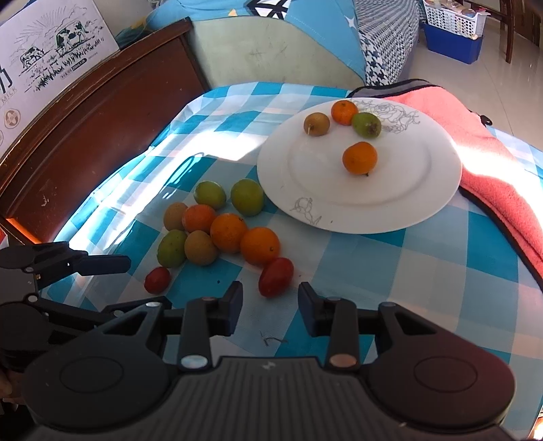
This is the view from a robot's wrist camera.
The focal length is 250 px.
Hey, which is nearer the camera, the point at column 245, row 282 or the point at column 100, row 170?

point at column 245, row 282

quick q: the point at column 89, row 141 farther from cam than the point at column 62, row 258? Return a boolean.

true

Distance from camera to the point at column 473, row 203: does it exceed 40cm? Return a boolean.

false

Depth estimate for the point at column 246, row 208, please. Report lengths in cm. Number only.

21.7

